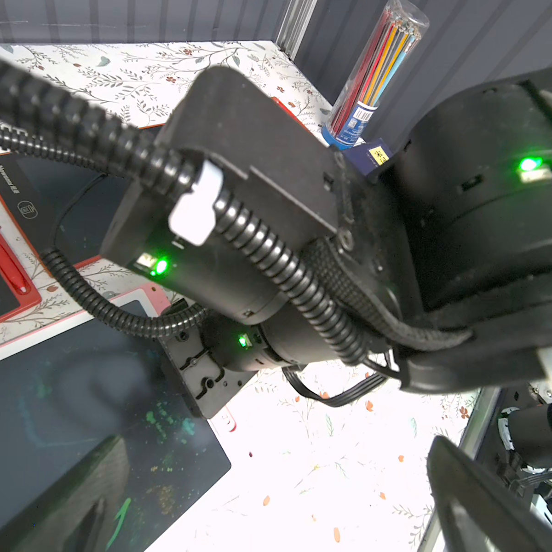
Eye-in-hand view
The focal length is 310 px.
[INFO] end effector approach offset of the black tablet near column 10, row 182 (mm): 240
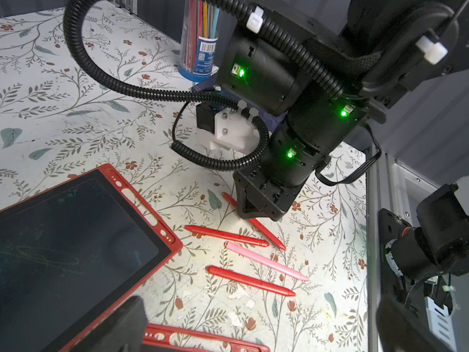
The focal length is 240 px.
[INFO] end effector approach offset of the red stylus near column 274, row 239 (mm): 192
